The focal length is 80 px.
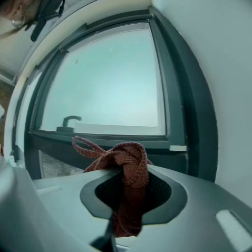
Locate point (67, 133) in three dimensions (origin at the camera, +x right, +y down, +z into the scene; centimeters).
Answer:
(-21.9, 2.8, 26.8)

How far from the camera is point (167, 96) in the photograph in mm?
149

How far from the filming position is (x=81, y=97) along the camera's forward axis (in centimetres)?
34.1

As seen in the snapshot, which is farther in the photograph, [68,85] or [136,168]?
[68,85]

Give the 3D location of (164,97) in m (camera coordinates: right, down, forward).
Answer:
(0.094, -0.070, 0.175)

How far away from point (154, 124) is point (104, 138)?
0.480 feet

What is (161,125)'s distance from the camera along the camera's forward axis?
0.214 m

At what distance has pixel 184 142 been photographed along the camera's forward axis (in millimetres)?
122

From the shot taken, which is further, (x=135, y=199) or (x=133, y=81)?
(x=133, y=81)

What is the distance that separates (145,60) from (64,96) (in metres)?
0.462

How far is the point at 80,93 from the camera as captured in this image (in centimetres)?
34.9

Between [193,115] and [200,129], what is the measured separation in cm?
3.0

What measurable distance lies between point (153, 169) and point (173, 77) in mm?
195

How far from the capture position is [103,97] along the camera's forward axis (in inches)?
11.84

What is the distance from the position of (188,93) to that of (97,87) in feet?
1.097

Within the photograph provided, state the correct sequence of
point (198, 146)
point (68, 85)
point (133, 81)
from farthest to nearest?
point (68, 85) → point (133, 81) → point (198, 146)

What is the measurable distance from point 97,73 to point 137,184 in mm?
446

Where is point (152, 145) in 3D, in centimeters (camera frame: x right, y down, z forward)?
(5.1, 3.8, 14.5)

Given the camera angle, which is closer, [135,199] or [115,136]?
[135,199]

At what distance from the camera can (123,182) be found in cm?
8.2

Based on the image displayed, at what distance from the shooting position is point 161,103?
205mm

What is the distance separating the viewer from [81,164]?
206 mm

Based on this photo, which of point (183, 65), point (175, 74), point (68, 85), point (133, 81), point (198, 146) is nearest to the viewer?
point (198, 146)
